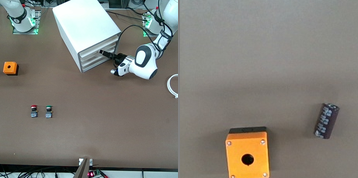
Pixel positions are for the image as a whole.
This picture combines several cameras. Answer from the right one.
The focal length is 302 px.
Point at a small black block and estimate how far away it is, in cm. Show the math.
Pixel: (326, 122)
Opposite edges: (320, 137), (332, 103)
Apparent span = √((332 - 320)² + (137 - 103)²) = 36 px
Actual span ≈ 6.7 cm
Distance = focal length · actual span / apparent span = 302 · 6.7 / 36 = 56.2 cm
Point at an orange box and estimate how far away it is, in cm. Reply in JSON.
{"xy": [247, 155], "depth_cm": 54.0}
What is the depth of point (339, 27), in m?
0.527
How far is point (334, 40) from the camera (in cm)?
53.4
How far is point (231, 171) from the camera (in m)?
0.537
